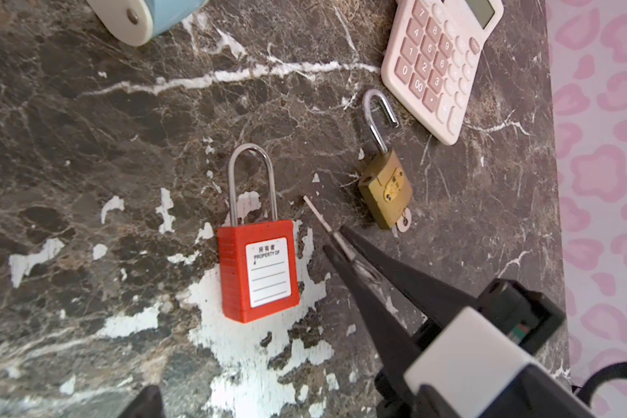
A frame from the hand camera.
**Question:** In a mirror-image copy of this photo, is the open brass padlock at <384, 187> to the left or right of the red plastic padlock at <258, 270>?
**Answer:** Left

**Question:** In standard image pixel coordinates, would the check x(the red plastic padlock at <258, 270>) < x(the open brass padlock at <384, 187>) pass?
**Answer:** Yes

